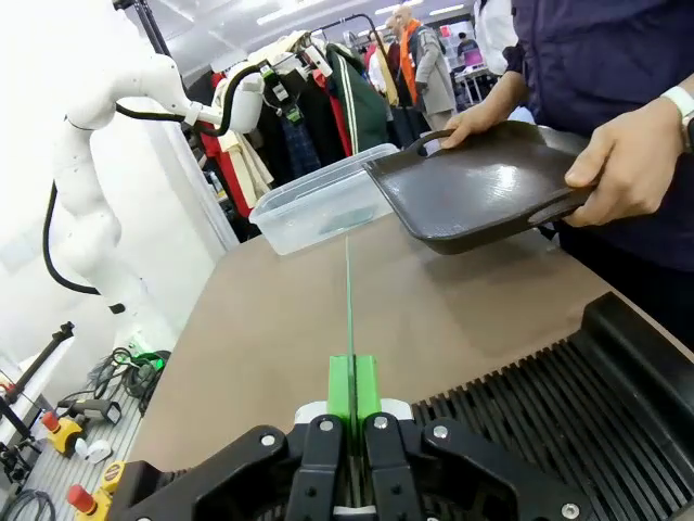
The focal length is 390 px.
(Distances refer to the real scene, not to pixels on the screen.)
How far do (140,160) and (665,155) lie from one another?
1991 mm

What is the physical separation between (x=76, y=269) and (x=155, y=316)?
237mm

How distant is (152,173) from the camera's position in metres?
1.73

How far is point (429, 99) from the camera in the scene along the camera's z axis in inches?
114.09

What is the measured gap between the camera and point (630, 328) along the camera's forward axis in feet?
0.78

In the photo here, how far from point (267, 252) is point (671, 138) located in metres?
0.78

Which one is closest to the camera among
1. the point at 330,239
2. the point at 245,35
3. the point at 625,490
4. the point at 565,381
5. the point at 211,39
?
the point at 625,490

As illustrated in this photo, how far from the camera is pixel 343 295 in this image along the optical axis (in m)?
0.56

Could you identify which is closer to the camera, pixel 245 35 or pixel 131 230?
pixel 131 230

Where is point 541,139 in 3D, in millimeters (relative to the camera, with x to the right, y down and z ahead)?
(282, -188, 499)

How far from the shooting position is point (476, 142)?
62.8 centimetres

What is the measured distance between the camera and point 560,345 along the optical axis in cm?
29.6

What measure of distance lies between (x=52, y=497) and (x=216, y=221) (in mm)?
1760

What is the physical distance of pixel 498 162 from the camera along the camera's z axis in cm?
52.5

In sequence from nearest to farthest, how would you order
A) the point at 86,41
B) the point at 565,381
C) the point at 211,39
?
the point at 565,381 → the point at 86,41 → the point at 211,39

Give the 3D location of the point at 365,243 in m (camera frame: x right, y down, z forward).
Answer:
(0.032, -0.045, 0.689)

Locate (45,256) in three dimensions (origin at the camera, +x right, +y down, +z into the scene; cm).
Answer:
(-74.0, -3.1, 75.3)

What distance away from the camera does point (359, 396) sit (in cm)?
14.1

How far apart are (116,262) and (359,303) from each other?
2.167 feet

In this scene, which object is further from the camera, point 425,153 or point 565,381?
point 425,153

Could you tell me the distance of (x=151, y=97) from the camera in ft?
2.52

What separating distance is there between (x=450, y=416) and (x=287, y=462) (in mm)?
207

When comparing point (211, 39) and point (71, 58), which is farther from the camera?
point (211, 39)
